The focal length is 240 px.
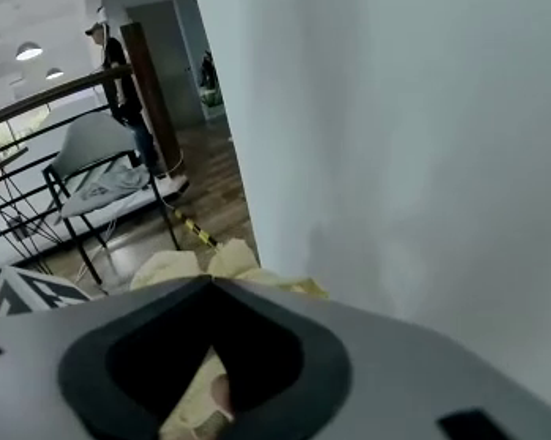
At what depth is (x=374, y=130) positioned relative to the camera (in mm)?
270

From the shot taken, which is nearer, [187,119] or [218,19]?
[218,19]

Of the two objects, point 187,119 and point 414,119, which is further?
point 187,119

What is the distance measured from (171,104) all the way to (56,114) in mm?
2841

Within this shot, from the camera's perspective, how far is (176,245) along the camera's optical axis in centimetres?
116.2

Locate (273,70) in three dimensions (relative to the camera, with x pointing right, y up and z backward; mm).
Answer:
(7, 233, -331)

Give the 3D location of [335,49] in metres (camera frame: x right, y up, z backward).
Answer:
(0.081, 0.195, -0.241)

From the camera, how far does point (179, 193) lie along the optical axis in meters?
1.602

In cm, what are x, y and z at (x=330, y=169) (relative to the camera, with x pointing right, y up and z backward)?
(8.5, 7.4, -36.3)

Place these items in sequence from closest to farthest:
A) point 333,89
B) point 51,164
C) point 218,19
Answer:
point 333,89
point 218,19
point 51,164

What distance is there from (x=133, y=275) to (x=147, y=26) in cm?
392.8

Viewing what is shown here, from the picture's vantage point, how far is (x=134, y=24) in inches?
38.82

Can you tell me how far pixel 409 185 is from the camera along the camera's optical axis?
27.6 cm

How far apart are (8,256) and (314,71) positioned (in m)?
2.204

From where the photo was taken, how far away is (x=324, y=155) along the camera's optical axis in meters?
0.357

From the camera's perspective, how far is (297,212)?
49.4 cm

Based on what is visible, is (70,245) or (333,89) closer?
(333,89)

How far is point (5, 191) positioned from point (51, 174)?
2.203ft

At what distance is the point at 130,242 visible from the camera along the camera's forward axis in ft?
4.176

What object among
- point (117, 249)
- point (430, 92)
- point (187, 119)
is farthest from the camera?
point (187, 119)

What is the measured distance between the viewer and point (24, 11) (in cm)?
177.8

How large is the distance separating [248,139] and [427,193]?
1.182ft

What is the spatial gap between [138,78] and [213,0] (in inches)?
48.99
